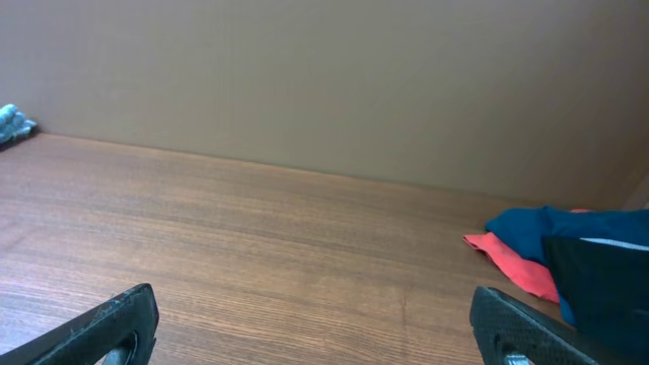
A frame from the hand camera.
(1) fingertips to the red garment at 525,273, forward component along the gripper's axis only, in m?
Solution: About 0.25 m.
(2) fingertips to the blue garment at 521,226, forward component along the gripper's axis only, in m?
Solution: About 0.31 m.
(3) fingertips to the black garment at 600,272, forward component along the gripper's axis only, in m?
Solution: About 0.21 m.
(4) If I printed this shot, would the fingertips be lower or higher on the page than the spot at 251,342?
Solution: Higher.
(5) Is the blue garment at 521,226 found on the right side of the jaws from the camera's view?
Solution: Yes.
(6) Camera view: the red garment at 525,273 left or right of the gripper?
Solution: Right.
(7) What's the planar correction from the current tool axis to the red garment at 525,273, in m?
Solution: Right by 0.25 m, then down by 0.20 m.
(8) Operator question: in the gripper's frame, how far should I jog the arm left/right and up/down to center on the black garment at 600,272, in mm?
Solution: Right by 296 mm, then down by 161 mm.
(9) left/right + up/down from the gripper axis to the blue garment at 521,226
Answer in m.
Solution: Right by 0.27 m, then down by 0.17 m.
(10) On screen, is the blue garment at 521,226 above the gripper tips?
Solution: Yes.
